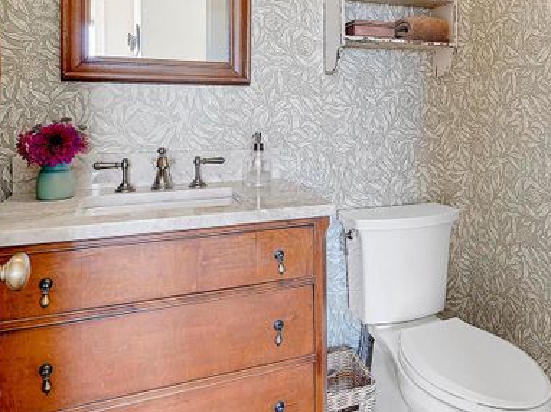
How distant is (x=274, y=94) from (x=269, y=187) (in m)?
0.37

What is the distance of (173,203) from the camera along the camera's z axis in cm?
160

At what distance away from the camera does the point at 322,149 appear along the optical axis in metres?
1.82

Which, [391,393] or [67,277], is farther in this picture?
[391,393]

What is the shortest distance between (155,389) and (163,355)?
0.08 metres

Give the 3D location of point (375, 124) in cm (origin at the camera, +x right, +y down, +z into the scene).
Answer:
(40, -33, 186)

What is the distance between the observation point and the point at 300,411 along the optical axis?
1.43m

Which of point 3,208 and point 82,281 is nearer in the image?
point 82,281

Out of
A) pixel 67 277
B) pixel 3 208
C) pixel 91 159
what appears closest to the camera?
pixel 67 277

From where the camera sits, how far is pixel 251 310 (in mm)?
1321

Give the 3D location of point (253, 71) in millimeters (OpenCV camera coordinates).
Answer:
(-75, -486, 1697)

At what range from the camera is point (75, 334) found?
120 centimetres

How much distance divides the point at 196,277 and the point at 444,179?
118 centimetres

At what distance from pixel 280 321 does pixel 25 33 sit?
3.70 ft

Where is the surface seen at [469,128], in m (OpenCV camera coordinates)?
(0.80, -0.32, 1.89)

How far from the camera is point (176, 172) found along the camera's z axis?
1.70 meters

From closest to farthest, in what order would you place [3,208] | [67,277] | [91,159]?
1. [67,277]
2. [3,208]
3. [91,159]

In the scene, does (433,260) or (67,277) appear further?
(433,260)

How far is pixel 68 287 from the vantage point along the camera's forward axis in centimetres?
116

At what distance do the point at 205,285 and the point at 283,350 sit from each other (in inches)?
11.4

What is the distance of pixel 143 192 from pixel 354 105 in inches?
32.1

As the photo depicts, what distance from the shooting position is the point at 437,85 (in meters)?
1.90

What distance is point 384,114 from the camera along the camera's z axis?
1864mm
